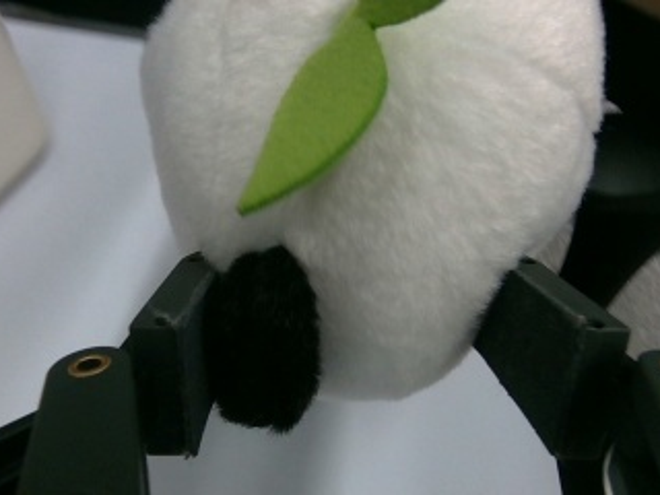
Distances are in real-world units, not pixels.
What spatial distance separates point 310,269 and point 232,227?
0.055ft

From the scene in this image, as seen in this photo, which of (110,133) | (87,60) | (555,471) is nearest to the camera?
(555,471)

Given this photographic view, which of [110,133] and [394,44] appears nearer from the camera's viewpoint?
[394,44]

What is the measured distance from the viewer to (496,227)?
82 mm

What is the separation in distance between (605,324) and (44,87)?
1.367ft

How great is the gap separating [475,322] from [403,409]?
0.159 m

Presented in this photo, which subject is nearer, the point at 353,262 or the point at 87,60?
the point at 353,262

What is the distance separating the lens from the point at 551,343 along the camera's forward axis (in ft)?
0.252

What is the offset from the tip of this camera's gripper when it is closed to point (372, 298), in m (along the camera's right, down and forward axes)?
(0.002, 0.002, -0.031)

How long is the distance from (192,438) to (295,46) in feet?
0.229

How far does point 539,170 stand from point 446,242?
21 millimetres

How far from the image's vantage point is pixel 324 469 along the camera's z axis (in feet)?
0.699

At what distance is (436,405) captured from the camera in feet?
0.779

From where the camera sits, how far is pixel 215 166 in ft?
0.269

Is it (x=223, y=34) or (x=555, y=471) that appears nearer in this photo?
(x=223, y=34)

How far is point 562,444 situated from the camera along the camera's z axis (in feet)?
0.248

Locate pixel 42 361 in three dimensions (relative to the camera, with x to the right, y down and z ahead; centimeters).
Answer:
(-15.0, 6.0, 22.7)

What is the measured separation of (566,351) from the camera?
7.4 cm

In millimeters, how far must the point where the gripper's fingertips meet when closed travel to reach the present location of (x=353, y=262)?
33

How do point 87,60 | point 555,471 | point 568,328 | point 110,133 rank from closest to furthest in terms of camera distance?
1. point 568,328
2. point 555,471
3. point 110,133
4. point 87,60

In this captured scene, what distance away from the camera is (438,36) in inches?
3.06

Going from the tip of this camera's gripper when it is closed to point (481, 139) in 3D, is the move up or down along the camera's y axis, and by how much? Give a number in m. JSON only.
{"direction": "up", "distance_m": 0.026}

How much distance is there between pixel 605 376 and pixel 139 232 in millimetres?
269

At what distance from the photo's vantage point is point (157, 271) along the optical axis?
0.267 metres

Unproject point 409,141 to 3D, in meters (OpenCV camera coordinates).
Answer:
(0.014, -0.018, 0.078)

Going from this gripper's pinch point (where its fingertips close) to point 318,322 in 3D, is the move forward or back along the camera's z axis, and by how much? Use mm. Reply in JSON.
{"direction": "back", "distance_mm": 27}

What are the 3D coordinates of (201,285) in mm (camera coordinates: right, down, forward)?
(-24, 7, 81)
